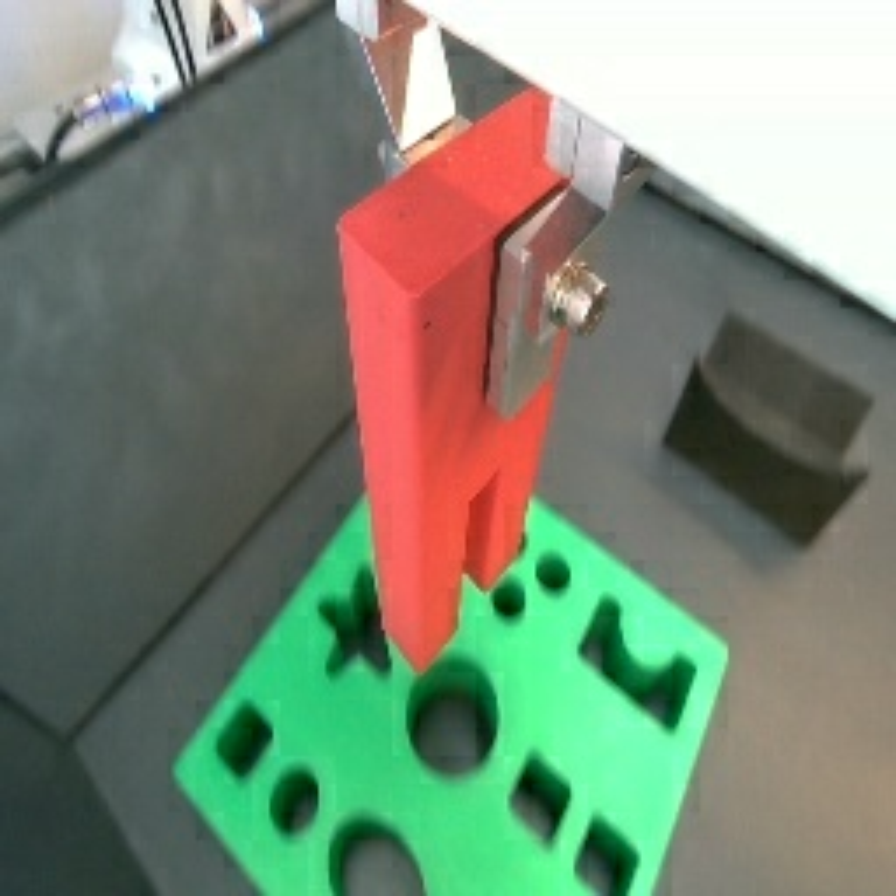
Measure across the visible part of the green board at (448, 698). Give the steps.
Actual size ≈ 28.4 cm
Opposite edges: (222, 698), (715, 698)
Size in pixels = 715 - 222 = 493 px
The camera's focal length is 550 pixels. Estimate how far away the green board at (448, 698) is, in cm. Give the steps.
Distance from the camera = focal length × actual size / size in pixels = 550 × 28.4 / 493 = 31.7 cm
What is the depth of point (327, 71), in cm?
44.1
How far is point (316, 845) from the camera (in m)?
0.282
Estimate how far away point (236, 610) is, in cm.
39.3
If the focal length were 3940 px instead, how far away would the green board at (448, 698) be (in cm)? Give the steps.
Distance from the camera = focal length × actual size / size in pixels = 3940 × 28.4 / 493 = 227.0 cm
